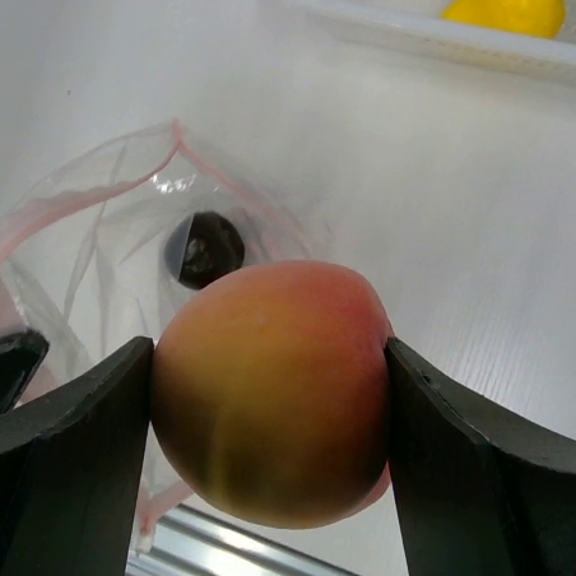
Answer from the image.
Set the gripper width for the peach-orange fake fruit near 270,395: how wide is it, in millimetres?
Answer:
61 millimetres wide.
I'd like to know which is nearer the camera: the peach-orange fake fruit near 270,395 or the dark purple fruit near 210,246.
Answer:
Going with the peach-orange fake fruit.
